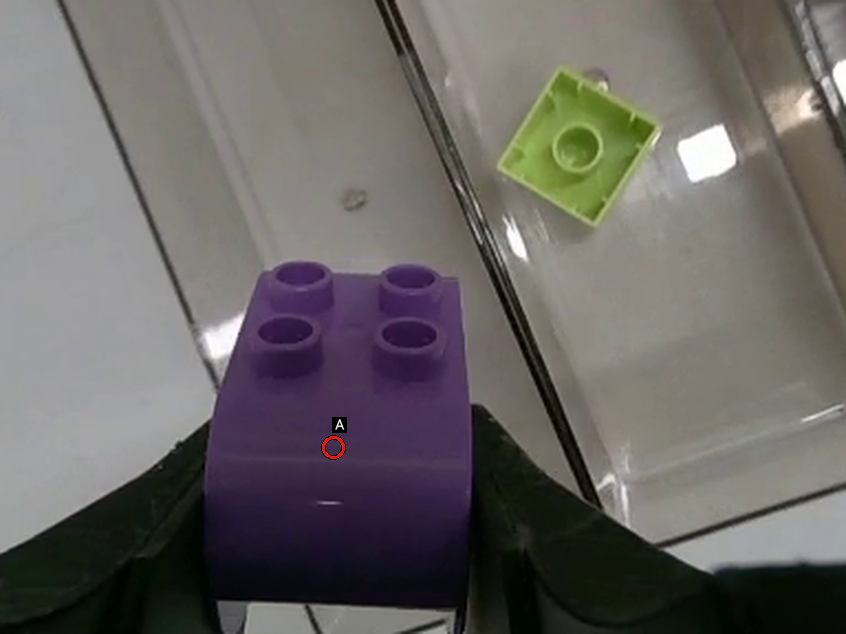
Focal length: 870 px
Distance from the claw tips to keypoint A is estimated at 4.7 centimetres.
